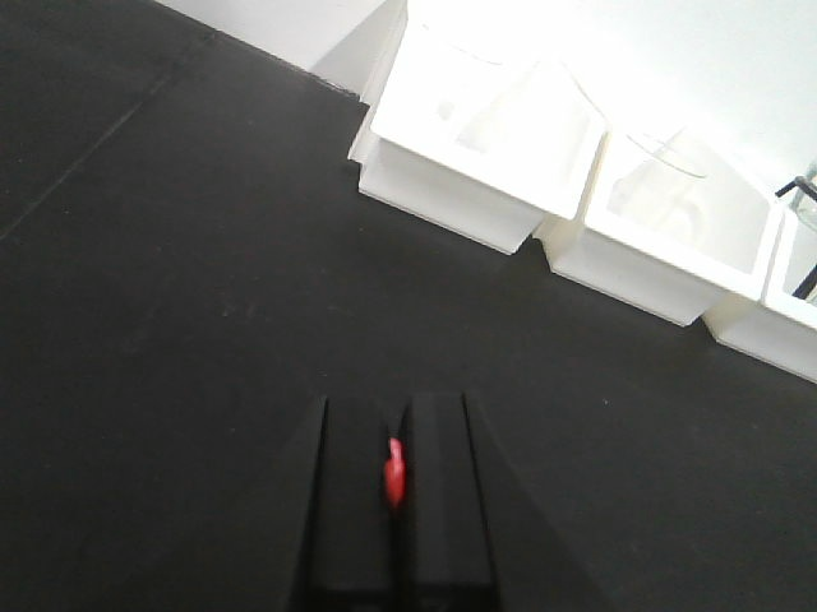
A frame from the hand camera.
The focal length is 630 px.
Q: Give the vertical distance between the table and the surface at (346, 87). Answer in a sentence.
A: Measured up from the table, the surface at (346, 87) is at 0 centimeters.
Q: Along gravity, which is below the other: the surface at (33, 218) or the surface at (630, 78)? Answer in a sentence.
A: The one that's lower is the surface at (33, 218).
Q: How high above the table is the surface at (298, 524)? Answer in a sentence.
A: The surface at (298, 524) is 13 centimeters above the table.
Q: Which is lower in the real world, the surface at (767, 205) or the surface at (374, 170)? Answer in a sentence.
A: Of the surface at (767, 205) and the surface at (374, 170), the surface at (374, 170) is lower.
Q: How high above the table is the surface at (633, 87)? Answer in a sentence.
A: Relative to the table, the height of the surface at (633, 87) is 11 centimeters.
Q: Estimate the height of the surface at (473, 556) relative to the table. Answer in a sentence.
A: The surface at (473, 556) is 14 centimeters above the table.
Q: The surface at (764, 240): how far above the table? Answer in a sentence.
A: The surface at (764, 240) is 9 centimeters above the table.
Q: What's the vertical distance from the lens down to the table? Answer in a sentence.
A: The camera is 19 centimeters above the table.
